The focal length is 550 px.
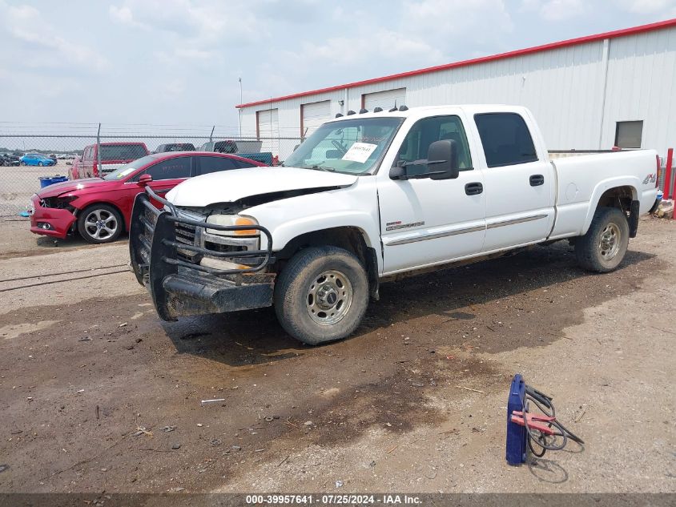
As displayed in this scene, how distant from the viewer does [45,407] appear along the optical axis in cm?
387

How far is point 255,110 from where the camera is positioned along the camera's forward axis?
3412 centimetres

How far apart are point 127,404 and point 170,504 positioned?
1296 millimetres

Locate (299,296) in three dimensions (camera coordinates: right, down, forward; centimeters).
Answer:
(-31, 35, 450)

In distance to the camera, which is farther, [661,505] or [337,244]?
[337,244]

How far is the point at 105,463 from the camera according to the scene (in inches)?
125

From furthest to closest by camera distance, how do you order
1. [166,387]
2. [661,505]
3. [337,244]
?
[337,244] → [166,387] → [661,505]

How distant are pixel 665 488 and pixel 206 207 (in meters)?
3.59

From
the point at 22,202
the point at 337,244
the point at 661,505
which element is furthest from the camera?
the point at 22,202

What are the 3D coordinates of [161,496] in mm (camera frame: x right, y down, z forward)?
(-916, 1259, 2853)

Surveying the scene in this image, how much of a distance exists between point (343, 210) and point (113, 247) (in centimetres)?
647

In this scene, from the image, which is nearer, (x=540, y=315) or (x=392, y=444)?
(x=392, y=444)

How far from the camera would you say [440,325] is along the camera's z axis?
5.36 m

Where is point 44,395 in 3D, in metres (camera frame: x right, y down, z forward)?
(-2.17, 1.05, 4.06)

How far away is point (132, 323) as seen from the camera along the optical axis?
5.56m

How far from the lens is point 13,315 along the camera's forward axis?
5923 millimetres

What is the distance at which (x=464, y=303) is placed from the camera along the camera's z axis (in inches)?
237

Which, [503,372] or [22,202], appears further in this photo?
[22,202]

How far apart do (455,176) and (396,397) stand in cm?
204

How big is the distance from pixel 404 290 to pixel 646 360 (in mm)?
2701

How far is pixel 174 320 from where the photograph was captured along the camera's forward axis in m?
4.56

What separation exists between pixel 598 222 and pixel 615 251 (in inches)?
24.6

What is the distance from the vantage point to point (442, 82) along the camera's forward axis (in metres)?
19.6
